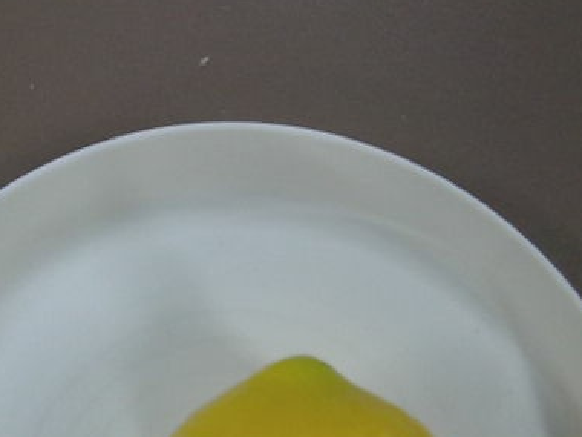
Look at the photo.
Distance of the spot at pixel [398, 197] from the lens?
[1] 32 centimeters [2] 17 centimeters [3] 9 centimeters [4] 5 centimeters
[2]
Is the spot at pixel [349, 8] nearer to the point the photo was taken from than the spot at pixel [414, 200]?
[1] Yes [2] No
[2]
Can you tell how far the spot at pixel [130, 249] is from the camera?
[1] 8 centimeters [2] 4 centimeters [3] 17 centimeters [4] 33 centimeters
[3]
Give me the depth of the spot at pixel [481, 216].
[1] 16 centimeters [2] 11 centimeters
[1]
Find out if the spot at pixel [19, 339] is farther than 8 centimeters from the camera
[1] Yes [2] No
[1]
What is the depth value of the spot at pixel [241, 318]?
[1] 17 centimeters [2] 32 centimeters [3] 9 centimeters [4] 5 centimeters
[1]
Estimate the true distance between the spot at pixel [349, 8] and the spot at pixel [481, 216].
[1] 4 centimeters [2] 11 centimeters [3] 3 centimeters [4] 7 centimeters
[4]
